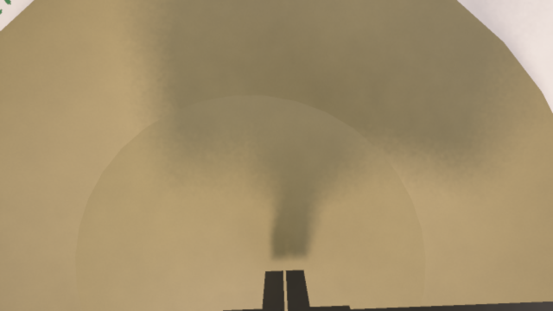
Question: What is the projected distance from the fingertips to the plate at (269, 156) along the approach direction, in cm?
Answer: 1.3 cm

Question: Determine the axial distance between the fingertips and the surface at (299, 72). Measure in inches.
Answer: 0.4 in

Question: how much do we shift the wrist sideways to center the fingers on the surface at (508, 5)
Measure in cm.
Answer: 9.5 cm to the right

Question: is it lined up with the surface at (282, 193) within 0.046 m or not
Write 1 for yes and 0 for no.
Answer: 1

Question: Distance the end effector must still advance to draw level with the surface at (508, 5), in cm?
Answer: 1.8 cm

